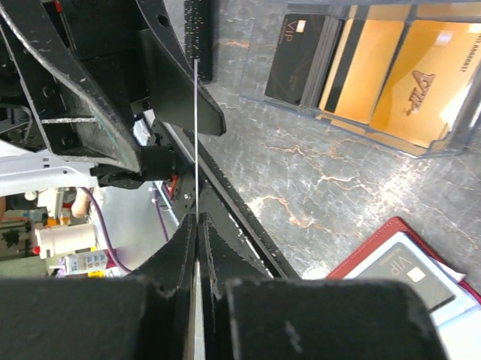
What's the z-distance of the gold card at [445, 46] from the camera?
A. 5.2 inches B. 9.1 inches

B.

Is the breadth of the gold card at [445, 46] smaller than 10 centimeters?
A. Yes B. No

A.

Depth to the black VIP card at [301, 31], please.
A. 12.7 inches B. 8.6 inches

A.

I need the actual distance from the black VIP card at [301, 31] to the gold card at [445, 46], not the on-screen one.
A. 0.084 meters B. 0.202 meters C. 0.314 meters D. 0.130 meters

D.

